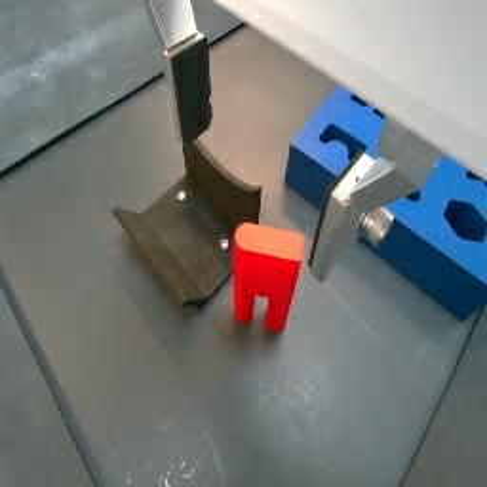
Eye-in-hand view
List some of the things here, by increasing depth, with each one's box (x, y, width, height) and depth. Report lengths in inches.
red plastic block: [234, 223, 70, 110]; 8.8 in
blue block with holes: [285, 88, 202, 232]; 11.3 in
black metal bracket: [114, 143, 147, 163]; 13.3 in

